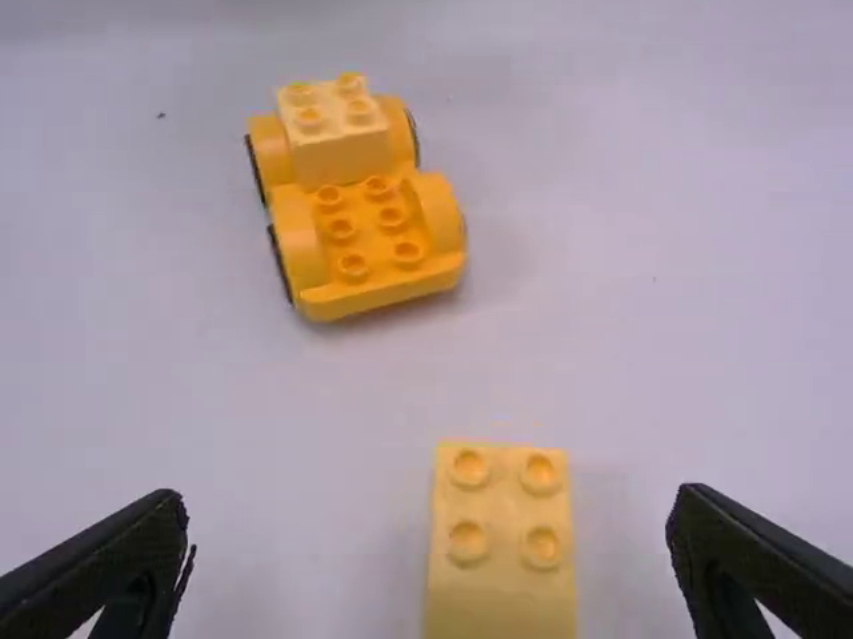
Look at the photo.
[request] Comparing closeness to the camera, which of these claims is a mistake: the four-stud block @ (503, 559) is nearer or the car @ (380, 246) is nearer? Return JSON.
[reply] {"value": "the car is nearer"}
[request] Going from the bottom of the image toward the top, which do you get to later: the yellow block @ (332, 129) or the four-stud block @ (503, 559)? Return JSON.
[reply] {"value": "the yellow block"}
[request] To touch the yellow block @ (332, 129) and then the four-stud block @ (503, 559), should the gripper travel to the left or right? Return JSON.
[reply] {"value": "right"}
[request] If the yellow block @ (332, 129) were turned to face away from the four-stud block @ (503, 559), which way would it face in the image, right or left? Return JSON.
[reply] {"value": "left"}
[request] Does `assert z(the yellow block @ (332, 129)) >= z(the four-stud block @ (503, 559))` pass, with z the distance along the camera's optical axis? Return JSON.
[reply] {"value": "yes"}
